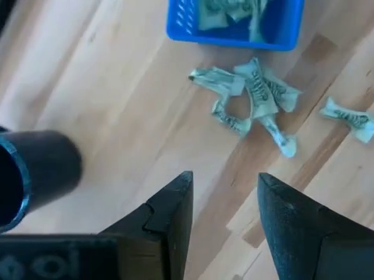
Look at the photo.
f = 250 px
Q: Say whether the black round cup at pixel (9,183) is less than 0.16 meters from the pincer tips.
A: no
